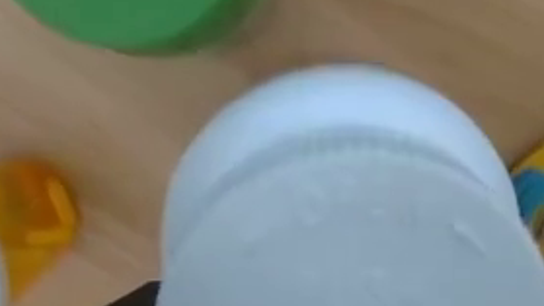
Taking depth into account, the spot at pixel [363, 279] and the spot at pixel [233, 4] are 2.4 in apart.
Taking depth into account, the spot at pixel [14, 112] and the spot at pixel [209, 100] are 2.5 in apart.
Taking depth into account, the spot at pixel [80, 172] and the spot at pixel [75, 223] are 0.7 in apart.
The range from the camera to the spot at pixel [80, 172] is 8.4 in.
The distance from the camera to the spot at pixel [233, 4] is 4.5 in.
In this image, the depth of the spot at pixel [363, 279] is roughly 2.9 in.
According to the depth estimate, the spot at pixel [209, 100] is 8.1 in from the camera.
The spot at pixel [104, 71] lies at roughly 8.2 in from the camera.
